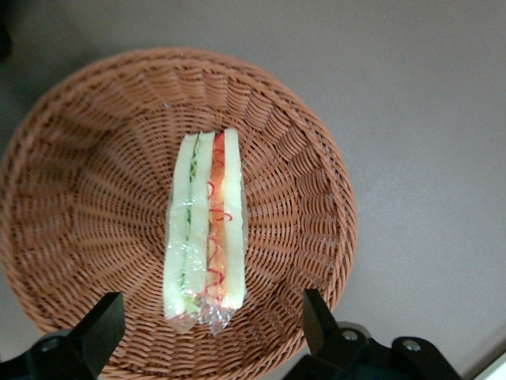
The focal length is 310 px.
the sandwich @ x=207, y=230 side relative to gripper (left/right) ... Left
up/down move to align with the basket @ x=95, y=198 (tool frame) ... Up 1.1 inches
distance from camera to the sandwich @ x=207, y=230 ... 7.9 inches
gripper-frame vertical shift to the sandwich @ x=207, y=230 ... Up 0.9 inches
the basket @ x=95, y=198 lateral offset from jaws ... Left 5.3 inches
